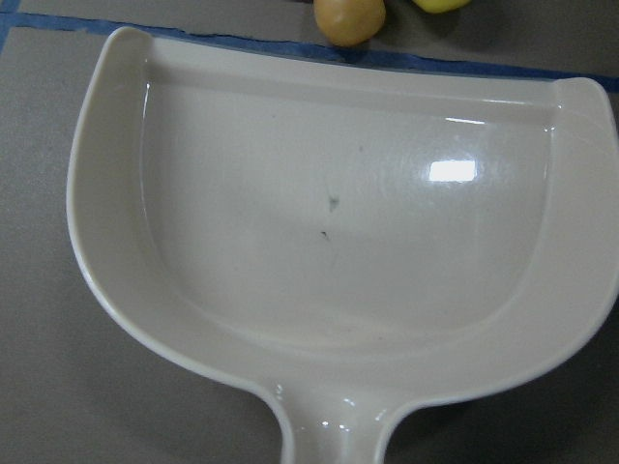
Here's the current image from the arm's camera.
When the spot at 88,352 and the spot at 100,48 are compared by distance to the camera, the closer is the spot at 88,352.
The spot at 139,276 has a depth from the camera of 20.0 centimetres.
Taking depth into account, the spot at 139,276 and the spot at 100,48 are 13.2 centimetres apart.
Of the spot at 244,96 and the spot at 63,369, the one in front from the camera's view is the spot at 63,369.
